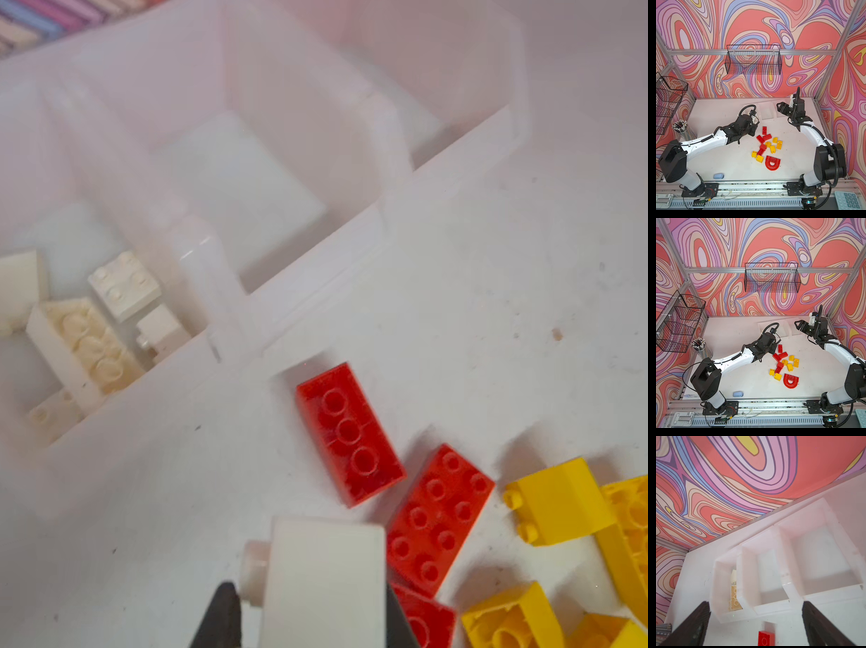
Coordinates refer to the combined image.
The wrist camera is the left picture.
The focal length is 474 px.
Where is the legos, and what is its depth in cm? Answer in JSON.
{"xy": [437, 516], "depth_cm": 23.7}
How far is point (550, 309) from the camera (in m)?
0.30
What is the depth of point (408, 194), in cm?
27.7
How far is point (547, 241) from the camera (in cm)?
32.5
